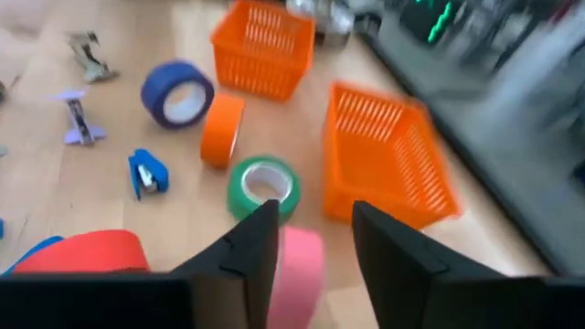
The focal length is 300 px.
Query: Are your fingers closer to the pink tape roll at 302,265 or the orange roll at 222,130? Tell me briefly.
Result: The pink tape roll is the nearer one.
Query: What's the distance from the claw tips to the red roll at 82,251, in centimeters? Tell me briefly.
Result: It measures 12.0cm.
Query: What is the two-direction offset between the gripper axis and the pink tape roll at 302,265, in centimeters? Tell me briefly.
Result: You'd move 0.4cm left and 6.0cm down.
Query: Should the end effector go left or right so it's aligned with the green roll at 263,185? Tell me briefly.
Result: Left, as far as I can tell.
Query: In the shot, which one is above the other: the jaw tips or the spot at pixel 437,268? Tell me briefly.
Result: The jaw tips appear above the spot at pixel 437,268 in the shot.
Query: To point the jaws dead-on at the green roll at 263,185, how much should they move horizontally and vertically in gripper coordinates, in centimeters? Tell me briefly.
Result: Move the gripper 3.7cm left and 6.1cm down.
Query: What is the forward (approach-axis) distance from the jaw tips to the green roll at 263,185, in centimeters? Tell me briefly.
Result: Estimated 15.6cm.
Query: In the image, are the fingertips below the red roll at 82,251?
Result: No.
